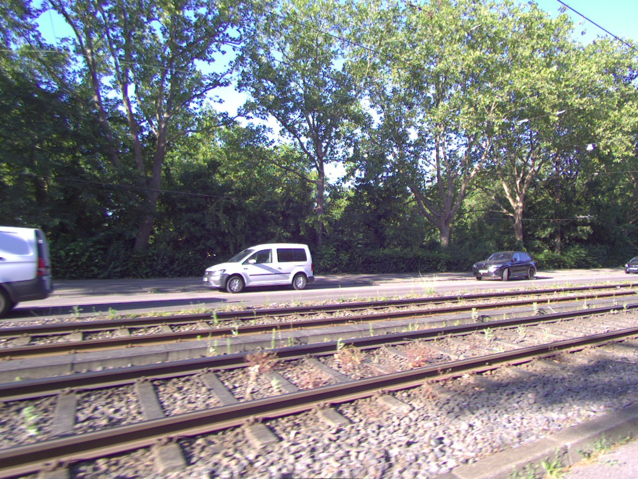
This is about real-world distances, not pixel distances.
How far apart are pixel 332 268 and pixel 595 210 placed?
33.5 meters

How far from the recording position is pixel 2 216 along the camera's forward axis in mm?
15496

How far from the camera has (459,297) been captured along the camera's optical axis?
35.7 ft

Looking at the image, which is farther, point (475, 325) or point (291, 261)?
point (291, 261)

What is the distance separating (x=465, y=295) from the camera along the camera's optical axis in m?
11.4

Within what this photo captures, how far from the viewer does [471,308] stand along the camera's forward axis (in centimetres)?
777

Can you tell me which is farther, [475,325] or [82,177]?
[82,177]

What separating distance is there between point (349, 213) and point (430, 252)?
6.56 metres

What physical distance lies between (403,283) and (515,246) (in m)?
21.6

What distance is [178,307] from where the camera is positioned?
338 inches

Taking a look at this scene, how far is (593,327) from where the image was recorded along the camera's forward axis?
7.50 m

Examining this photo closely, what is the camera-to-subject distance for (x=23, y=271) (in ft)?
27.6

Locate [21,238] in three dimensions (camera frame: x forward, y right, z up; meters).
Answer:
(8.52, -6.35, 0.03)

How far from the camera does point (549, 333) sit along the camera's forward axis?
608cm

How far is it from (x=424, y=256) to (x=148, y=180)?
18.0 metres

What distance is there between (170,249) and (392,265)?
13841 millimetres

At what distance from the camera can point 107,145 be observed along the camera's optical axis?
699 inches

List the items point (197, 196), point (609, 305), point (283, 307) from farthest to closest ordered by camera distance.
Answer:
point (197, 196) → point (609, 305) → point (283, 307)

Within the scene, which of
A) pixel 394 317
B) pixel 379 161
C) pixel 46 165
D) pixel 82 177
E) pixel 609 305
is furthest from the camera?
pixel 379 161

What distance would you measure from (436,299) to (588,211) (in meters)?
35.4

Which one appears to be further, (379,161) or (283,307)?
(379,161)

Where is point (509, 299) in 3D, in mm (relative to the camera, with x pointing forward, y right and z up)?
(9944, 4878, -1484)

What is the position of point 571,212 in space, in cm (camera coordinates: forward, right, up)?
(3614, 2347, 236)
